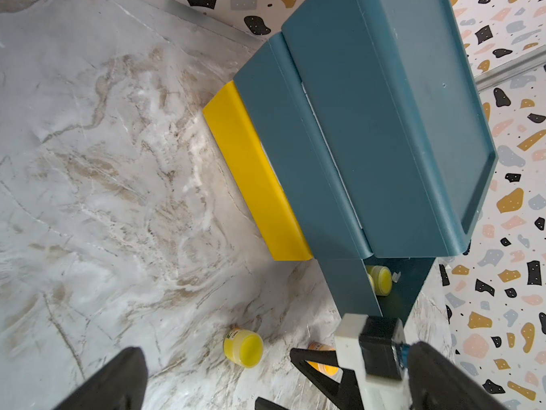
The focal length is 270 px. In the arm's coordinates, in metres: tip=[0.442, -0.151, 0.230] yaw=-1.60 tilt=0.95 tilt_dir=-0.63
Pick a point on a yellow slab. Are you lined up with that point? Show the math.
Yellow slab: at (228, 119)
Going straight down, the gripper lands at: (134, 312)
Error right in the image: about 0.056 m
Error up in the image: about 0.186 m
Image right, in the arm's axes = (cos(yaw), sin(yaw)) = (cos(-1.60), sin(-1.60)) = (-0.029, -1.000)
Image up, in the arm's axes = (-sin(yaw), cos(yaw)) = (1.000, -0.029)
Move = error right * image right + error up * image up = 0.056 * (-0.029, -1.000) + 0.186 * (1.000, -0.029) = (0.184, -0.061) m
Target = tip + move = (0.442, -0.151) + (0.184, -0.061) = (0.626, -0.212) m
Length of the move = sqrt(0.184^2 + (-0.061)^2) = 0.194 m
Lined up (within 0.02 m)? 0.194 >= 0.02, so no
